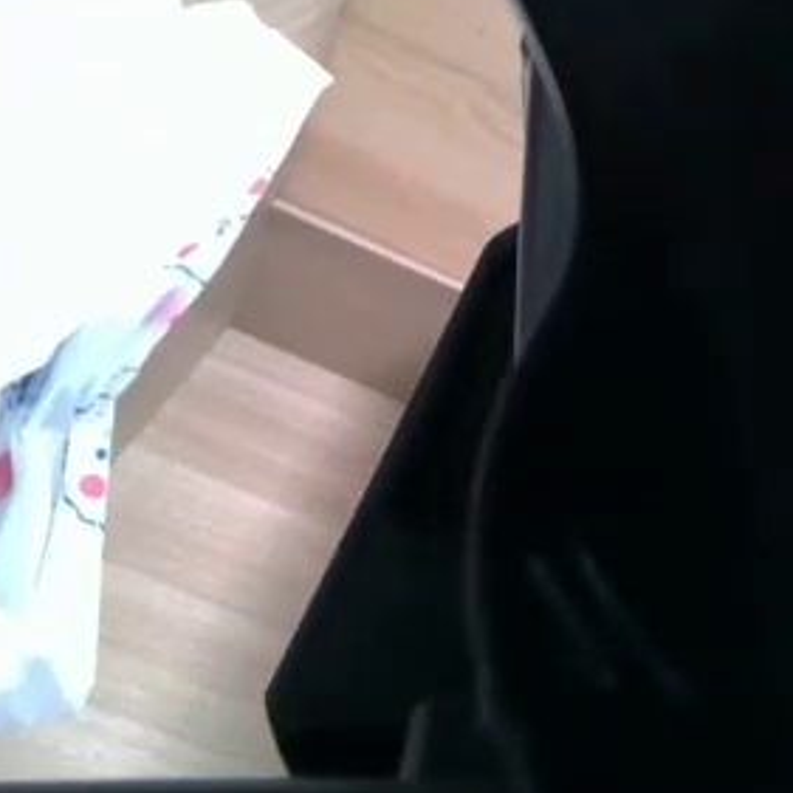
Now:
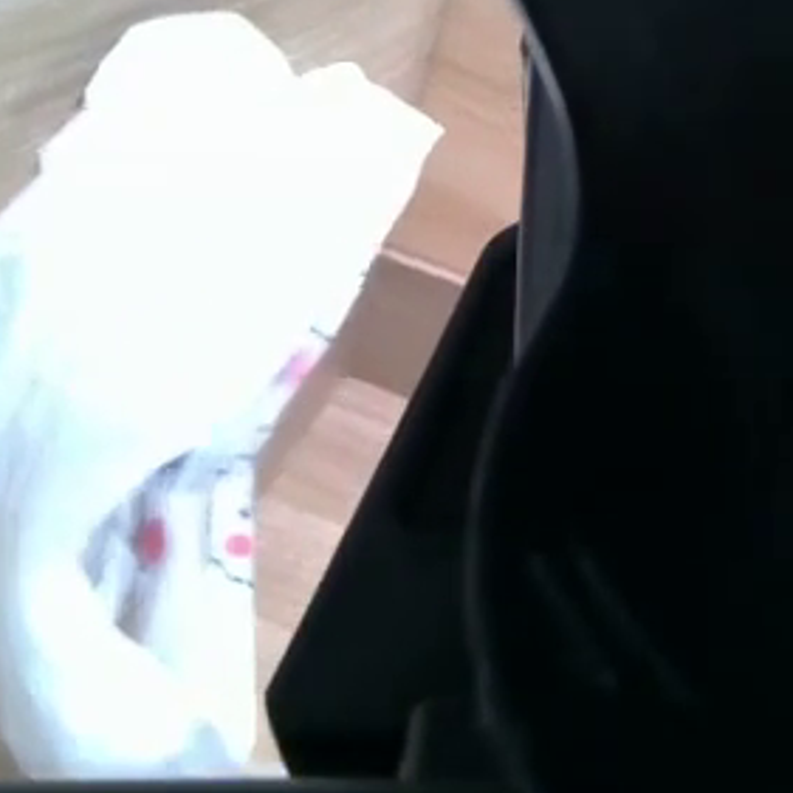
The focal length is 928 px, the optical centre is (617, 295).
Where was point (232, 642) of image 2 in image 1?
[78, 583]
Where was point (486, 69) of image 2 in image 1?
[399, 27]
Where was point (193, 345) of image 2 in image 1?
[43, 266]
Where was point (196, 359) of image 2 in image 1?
[45, 281]
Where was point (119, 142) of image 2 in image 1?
out of view
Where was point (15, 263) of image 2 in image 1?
out of view
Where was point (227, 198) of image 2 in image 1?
[93, 121]
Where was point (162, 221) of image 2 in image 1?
[20, 137]
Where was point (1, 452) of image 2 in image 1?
out of view
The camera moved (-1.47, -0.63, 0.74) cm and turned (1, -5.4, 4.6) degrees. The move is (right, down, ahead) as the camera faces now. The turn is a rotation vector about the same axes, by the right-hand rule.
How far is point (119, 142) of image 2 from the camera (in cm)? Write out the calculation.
Match in image 1: out of view, so can't triangulate
Depth by eye ≈ 28.3 cm
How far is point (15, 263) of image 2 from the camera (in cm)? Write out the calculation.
Match in image 1: out of view, so can't triangulate
Depth by eye ≈ 27.1 cm
